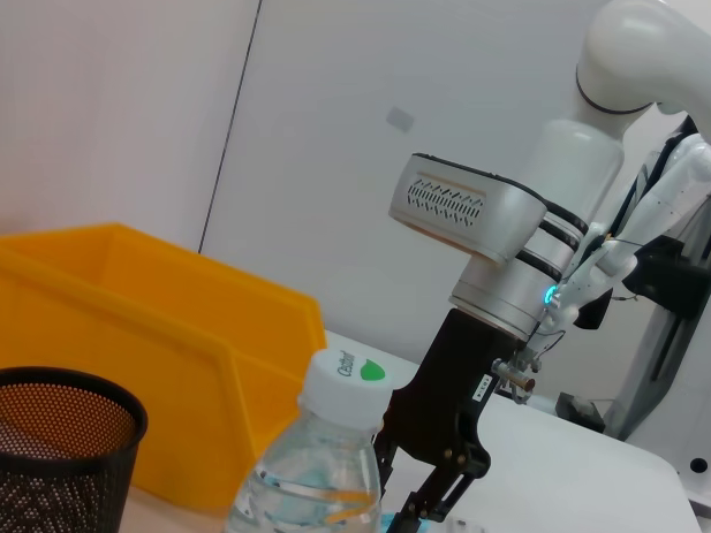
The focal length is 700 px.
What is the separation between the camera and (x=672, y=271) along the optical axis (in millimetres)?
1921

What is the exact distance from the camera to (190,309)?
0.552 metres

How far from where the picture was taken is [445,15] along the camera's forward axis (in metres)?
0.779

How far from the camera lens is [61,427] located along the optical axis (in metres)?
0.352

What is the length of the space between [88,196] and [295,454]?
1.485ft

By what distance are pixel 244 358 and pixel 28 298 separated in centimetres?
16.7

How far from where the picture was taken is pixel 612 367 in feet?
8.339

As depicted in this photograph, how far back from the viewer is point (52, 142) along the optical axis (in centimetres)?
55.7

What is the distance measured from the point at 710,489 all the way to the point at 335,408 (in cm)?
207.5

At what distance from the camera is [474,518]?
0.530 meters

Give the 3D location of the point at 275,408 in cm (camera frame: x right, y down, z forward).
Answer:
(-6.1, 10.8, 53.5)

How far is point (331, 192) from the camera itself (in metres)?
0.848

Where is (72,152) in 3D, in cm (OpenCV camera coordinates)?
(-23.4, -9.4, 58.4)

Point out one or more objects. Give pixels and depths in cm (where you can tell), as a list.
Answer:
- pen holder (46, 451)
- bottle cap (340, 382): 23.8 cm

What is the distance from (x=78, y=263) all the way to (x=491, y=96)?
477 mm

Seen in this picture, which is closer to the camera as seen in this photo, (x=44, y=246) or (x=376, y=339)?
(x=44, y=246)

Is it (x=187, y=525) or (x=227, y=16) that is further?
(x=227, y=16)
